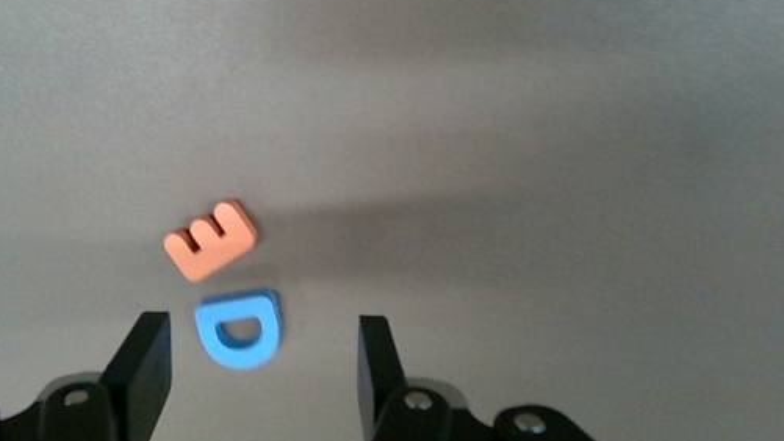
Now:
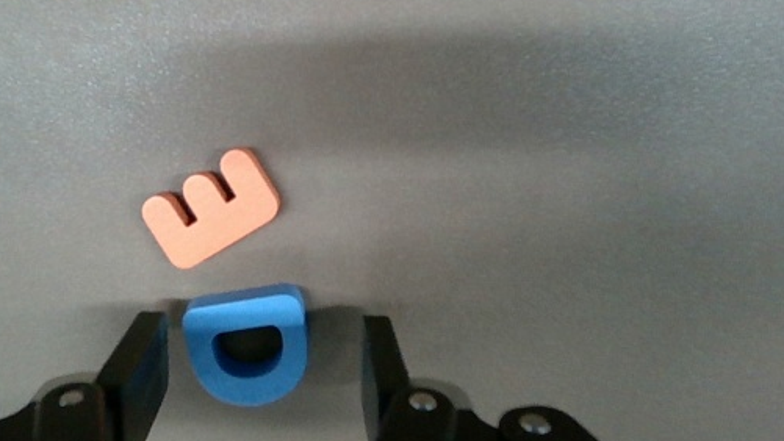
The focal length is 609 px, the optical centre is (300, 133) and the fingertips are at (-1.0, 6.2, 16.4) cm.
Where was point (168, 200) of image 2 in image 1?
[180, 236]
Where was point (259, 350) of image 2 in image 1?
[247, 332]
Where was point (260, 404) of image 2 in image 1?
[249, 366]
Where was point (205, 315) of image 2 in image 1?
[210, 309]
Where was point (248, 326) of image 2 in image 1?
[239, 317]
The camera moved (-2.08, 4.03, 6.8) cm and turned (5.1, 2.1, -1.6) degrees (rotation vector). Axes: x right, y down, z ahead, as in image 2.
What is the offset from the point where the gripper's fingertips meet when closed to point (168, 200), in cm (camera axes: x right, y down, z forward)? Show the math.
Same point in image 1: (180, 236)
Lens distortion: small
With the camera's turn undone = (180, 236) rotated by (-5.1, -2.1, 1.6) degrees = (150, 290)
Shift in y = 290 - 200 = 90 px
Pixels from centre = 290 - 133 = 157 px
Depth = (focal length · move down - pixels from centre · move ahead) / shift = (609 · 4.03 - 157 · 6.8) / 90 = (2454.27 - 1067.6) / 90 = 1386.67 / 90 = 15.4 cm
Right of the camera = (x - centre x) · depth / focal length = (168 - 300) · 15.4 / 609 = -3.3 cm
Down from the camera = (y - centre y) · depth / focal length = (200 - 133) · 15.4 / 609 = 1.7 cm
Offset = (right, down, depth) - fingertips = (-3.3, 1.7, 15.4) - (-1.0, 6.2, 16.4) = (-2.3, -4.5, -1.0) cm
Would the fingertips close on that exact spot? no
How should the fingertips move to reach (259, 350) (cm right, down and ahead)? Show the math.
Same point in image 1: (247, 332)
Lens distortion: small
With the camera's turn undone = (247, 332) rotated by (-5.1, -2.1, 1.6) degrees = (216, 393)
Shift in x = 216 - 259 = -43 px
Pixels from centre = 216 - 300 = -84 px
Depth = (focal length · move right - pixels from centre · move ahead) / shift = (609 · (-2.08) - (-84) · 6.8) / (-43) = (-1266.72 - (-571.2)) / (-43) = -695.52 / (-43) = 16.2 cm
Right of the camera = (x - centre x) · depth / focal length = (259 - 300) · 16.2 / 609 = -1.1 cm
Down from the camera = (y - centre y) · depth / focal length = (350 - 133) · 16.2 / 609 = 5.8 cm
Offset = (right, down, depth) - fingertips = (-1.1, 5.8, 16.2) - (-1.0, 6.2, 16.4) = (-0.1, -0.4, -0.2) cm
Would the fingertips close on that exact spot? yes
